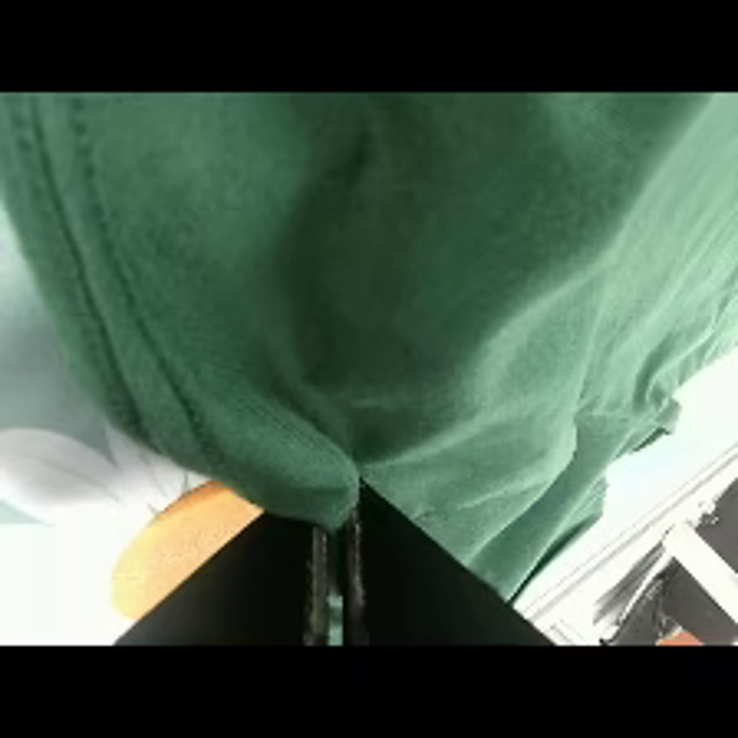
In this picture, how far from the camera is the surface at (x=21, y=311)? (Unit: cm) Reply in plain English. From the viewpoint of this photo, the surface at (x=21, y=311) is 9.7 centimetres away.
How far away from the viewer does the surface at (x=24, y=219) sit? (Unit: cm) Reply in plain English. The depth of the surface at (x=24, y=219) is 9.0 centimetres.
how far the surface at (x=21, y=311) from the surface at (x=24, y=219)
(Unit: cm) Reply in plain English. The segment joining the surface at (x=21, y=311) and the surface at (x=24, y=219) has a length of 1.3 centimetres.
